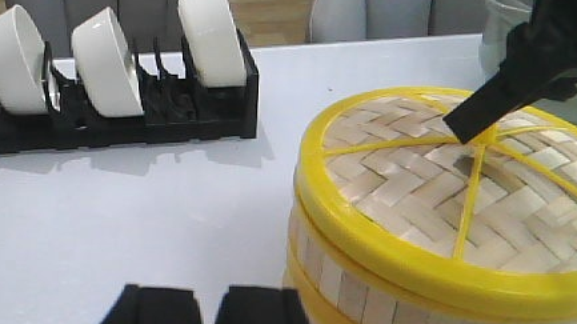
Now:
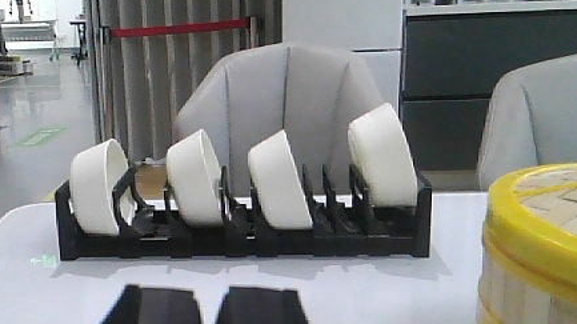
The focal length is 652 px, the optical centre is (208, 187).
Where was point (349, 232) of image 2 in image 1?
[181, 118]
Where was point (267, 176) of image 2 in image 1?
[93, 66]
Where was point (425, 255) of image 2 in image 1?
[253, 136]
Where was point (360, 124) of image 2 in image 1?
[188, 3]
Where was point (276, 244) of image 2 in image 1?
[107, 134]
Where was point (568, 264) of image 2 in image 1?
[358, 248]
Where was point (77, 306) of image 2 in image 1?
out of view
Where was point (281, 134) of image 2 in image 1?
[105, 12]
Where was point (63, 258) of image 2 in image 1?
out of view
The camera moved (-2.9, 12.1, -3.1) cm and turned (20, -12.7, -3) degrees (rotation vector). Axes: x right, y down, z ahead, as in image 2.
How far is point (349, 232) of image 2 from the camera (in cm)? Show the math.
In image 1: (181, 118)
Lens distortion: small
Corrected for the turn = (181, 118) rotated by (-20, 12.7, 3) degrees = (327, 353)
Parallax in y = 353 − 232 = 121 px
Pixels from centre = 353 − 187 = 166 px
Depth = (focal length × move down − pixels from centre × move ahead) ÷ parallax = (652 × 12.1 − 166 × (-3.1)) ÷ 121 = (7889.2 − (-514.6)) ÷ 121 = 8403.8 ÷ 121 = 69.5 cm
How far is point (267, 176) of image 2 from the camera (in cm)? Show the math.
In image 1: (93, 66)
Lens distortion: small
Corrected for the turn = (93, 66) rotated by (-20, 12.7, 3) degrees = (241, 295)
Parallax in y = 295 − 176 = 119 px
Pixels from centre = 295 − 187 = 108 px
Depth = (focal length × move down − pixels from centre × move ahead) ÷ parallax = (652 × 12.1 − 108 × (-3.1)) ÷ 119 = (7889.2 − (-334.8)) ÷ 119 = 8224 ÷ 119 = 69.1 cm
